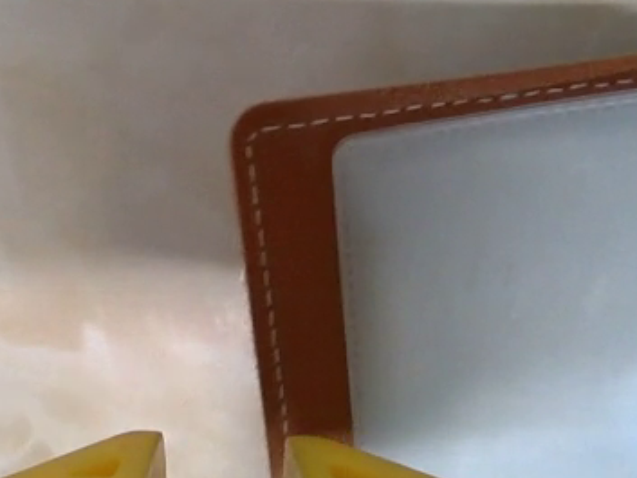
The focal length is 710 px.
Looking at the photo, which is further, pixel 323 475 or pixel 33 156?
pixel 33 156

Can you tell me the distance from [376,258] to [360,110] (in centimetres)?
2.3

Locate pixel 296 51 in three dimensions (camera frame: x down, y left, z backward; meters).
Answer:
(-0.028, 0.003, -0.107)

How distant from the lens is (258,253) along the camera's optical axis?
0.345 feet

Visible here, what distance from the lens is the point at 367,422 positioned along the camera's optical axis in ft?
0.394

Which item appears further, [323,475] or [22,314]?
[22,314]

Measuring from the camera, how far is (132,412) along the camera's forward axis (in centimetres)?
13.4

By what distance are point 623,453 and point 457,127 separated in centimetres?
6.0

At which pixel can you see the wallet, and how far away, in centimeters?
(295, 294), 10.8 centimeters

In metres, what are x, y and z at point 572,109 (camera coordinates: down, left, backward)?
(-0.018, -0.035, -0.103)

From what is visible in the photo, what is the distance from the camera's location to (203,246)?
4.72 inches

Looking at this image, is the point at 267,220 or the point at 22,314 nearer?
the point at 267,220

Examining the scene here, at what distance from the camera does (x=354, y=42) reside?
10.6 cm

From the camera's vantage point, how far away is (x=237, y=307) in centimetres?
12.4

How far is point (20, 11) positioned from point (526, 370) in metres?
0.098

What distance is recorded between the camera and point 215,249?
120 mm

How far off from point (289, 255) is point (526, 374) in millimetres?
43

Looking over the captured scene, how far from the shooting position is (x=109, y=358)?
13.0 cm
